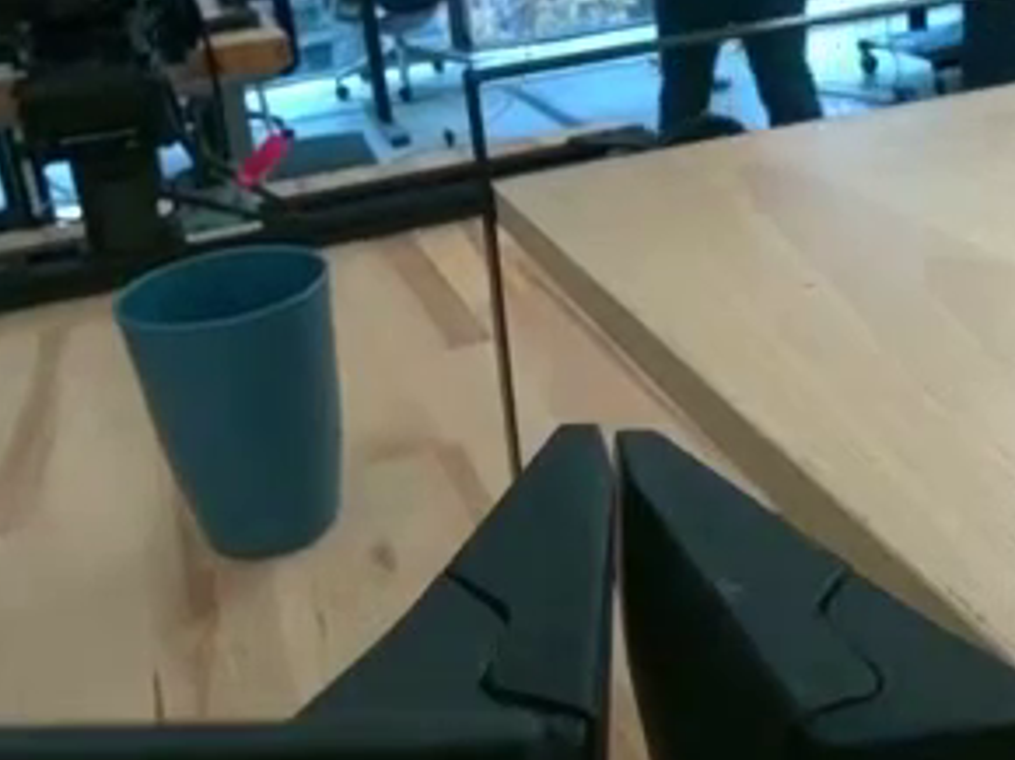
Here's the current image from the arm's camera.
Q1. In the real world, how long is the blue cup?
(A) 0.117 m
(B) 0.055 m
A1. A

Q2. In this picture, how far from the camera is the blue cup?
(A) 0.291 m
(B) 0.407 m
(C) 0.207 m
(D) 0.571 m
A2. B

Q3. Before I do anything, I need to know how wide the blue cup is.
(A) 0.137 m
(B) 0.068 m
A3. B

